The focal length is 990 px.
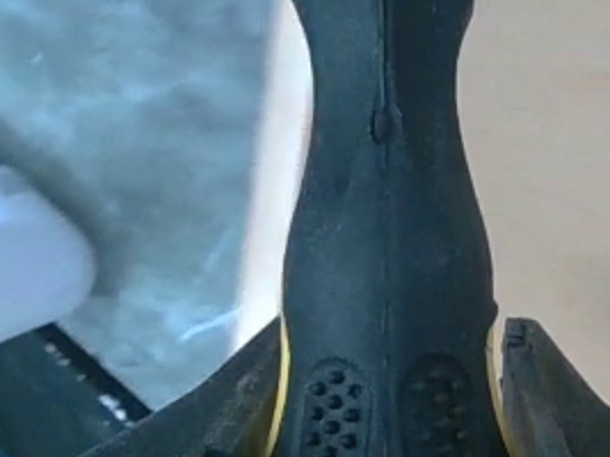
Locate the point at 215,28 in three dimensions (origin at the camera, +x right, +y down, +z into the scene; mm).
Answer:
(-24, -55, 277)

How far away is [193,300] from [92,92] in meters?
0.070

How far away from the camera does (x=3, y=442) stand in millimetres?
381

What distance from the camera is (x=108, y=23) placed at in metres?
0.300

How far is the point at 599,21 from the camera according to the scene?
203 millimetres

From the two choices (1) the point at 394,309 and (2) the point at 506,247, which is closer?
(1) the point at 394,309

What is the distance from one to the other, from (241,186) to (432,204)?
0.628 ft

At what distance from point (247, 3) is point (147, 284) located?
0.098 m

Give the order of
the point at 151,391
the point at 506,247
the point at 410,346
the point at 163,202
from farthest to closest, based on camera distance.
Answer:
the point at 151,391
the point at 163,202
the point at 506,247
the point at 410,346

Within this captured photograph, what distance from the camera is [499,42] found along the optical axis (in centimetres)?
21.9

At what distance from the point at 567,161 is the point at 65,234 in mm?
166

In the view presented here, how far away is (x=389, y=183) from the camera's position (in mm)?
98

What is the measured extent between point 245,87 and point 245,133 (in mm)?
13

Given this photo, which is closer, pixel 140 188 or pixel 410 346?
pixel 410 346

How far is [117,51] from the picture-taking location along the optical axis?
0.301 meters

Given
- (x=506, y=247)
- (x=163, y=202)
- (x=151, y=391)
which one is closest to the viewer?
(x=506, y=247)

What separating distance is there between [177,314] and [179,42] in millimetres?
84

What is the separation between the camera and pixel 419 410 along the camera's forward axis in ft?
0.301

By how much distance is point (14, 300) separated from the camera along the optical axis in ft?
0.968

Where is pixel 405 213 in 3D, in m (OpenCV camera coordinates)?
(0.010, -0.001, 0.097)

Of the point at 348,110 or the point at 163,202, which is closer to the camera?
the point at 348,110

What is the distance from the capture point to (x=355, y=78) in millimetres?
101

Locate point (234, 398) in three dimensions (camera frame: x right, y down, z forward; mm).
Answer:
(-7, 18, 107)
